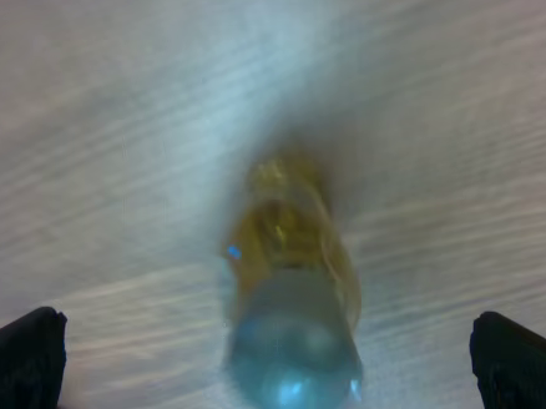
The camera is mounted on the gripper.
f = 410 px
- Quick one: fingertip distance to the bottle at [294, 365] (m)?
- The fingertips are 0.013 metres from the bottle at [294, 365].
